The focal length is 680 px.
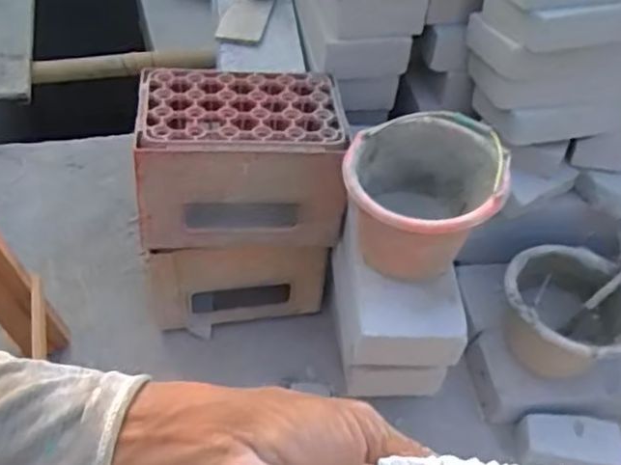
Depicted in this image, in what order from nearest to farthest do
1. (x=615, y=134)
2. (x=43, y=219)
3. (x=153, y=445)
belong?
1. (x=153, y=445)
2. (x=615, y=134)
3. (x=43, y=219)

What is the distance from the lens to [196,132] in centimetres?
136.2

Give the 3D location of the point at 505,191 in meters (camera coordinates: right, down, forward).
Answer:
(0.342, -0.072, 1.208)

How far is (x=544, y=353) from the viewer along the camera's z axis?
163.3 cm

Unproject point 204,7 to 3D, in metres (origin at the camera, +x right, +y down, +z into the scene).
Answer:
(-0.436, -0.925, 2.773)

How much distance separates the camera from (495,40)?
1498 millimetres

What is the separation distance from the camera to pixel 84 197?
6.872ft

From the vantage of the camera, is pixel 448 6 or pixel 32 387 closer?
pixel 32 387

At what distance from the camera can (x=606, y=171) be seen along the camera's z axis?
5.554 feet

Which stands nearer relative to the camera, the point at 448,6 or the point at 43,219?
the point at 448,6

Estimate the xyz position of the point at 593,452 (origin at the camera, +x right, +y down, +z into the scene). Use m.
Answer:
(0.623, 0.486, 1.522)

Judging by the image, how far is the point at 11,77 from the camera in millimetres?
2152

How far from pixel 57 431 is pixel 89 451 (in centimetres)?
1.9

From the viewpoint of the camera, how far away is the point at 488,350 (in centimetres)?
167.5

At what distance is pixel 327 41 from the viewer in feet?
5.170

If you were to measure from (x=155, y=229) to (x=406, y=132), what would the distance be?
0.574 meters

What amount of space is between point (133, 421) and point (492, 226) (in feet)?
4.997

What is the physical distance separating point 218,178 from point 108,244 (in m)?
0.711

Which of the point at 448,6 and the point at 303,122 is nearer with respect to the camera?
the point at 303,122

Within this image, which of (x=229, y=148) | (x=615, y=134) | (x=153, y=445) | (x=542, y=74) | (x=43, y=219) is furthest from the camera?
(x=43, y=219)

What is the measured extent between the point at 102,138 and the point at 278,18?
2.484 feet

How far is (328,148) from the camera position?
54.01 inches

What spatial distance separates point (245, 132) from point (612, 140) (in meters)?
0.892
